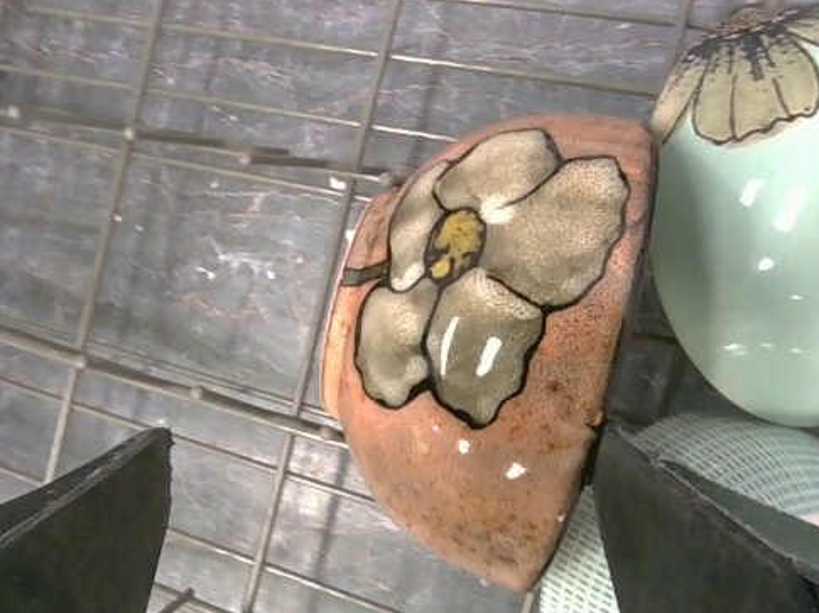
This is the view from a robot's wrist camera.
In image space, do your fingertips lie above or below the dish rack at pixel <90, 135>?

below

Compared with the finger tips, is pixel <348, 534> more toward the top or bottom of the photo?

bottom

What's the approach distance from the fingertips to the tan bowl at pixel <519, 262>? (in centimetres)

2.7 cm

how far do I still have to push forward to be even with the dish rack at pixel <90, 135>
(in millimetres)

240 mm

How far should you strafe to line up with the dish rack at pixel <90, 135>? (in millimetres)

150 mm to the left

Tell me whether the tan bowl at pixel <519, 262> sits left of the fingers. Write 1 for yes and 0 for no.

0

